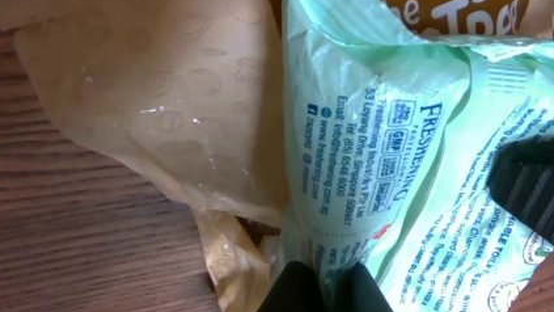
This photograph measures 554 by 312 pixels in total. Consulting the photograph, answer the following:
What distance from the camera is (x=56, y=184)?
12.6 centimetres

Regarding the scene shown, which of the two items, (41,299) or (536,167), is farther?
(41,299)

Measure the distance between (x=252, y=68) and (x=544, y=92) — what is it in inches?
2.56

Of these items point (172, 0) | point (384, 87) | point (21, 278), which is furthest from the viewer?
point (21, 278)

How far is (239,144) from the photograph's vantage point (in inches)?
4.43

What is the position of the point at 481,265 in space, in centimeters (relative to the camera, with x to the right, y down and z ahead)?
(5.5, 2.9, 11.0)

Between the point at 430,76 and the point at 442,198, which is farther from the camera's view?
the point at 442,198

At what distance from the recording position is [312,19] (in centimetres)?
7.0

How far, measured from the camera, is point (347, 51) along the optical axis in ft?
0.22

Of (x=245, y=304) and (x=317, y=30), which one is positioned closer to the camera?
(x=317, y=30)

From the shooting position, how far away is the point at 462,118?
83 millimetres

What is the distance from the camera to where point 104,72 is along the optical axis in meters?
0.10

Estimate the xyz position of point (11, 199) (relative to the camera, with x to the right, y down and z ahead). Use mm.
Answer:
(-72, 12, 126)

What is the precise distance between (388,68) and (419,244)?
5.2 centimetres

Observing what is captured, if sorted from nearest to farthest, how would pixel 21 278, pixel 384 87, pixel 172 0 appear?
1. pixel 384 87
2. pixel 172 0
3. pixel 21 278

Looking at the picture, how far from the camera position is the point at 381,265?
0.10m

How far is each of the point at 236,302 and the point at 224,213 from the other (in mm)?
40

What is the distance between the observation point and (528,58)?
3.16 inches

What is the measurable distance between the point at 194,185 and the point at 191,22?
1.78 inches

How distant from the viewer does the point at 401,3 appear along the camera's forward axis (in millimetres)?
94

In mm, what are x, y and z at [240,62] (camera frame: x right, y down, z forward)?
(-8, -22, 102)

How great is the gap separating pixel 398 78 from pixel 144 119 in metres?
0.06

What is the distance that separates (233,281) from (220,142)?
0.07 m
